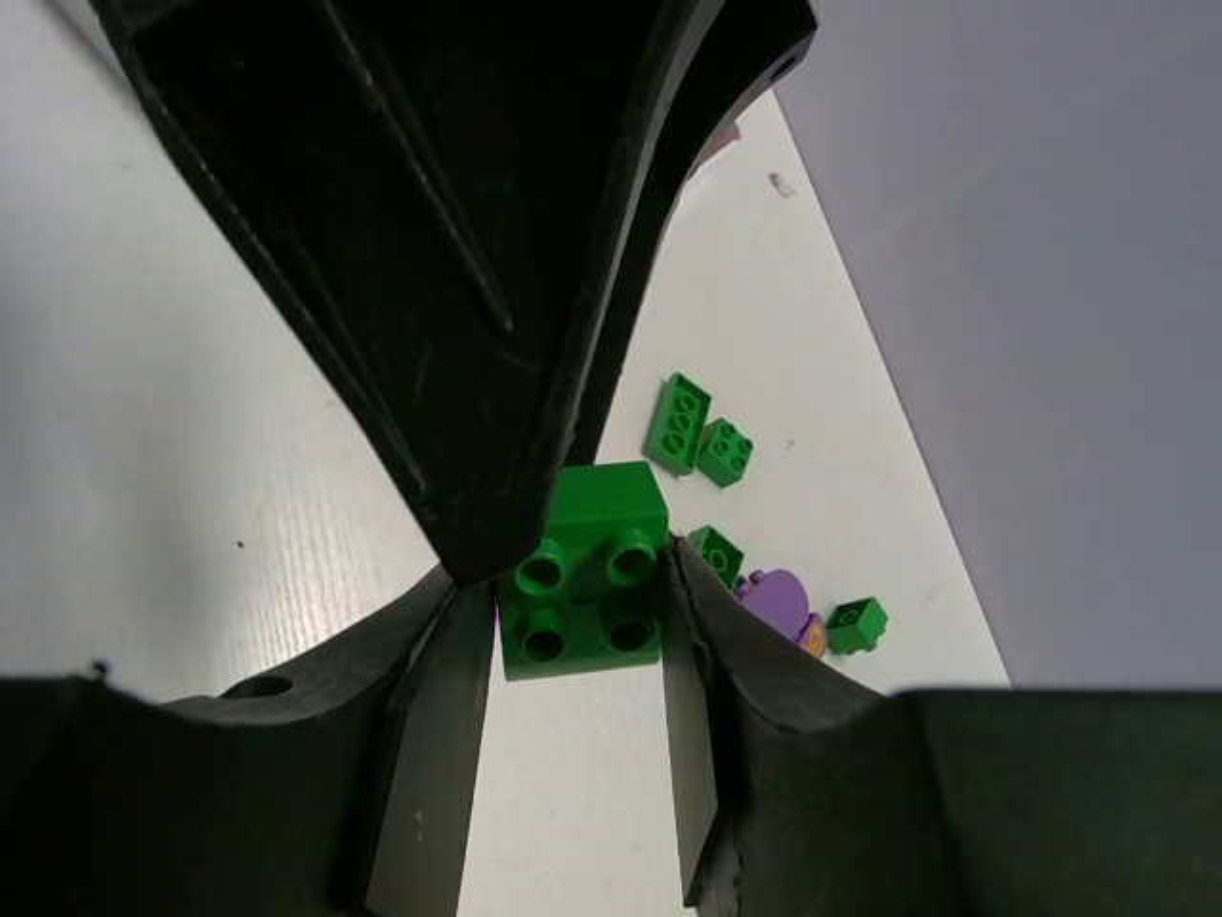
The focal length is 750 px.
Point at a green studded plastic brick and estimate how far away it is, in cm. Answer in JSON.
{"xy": [579, 602], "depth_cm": 13.8}
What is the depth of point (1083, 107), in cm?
53.3
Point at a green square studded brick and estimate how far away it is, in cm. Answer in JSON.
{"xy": [860, 621], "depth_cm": 48.4}
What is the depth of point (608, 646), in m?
0.14
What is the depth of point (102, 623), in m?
0.28
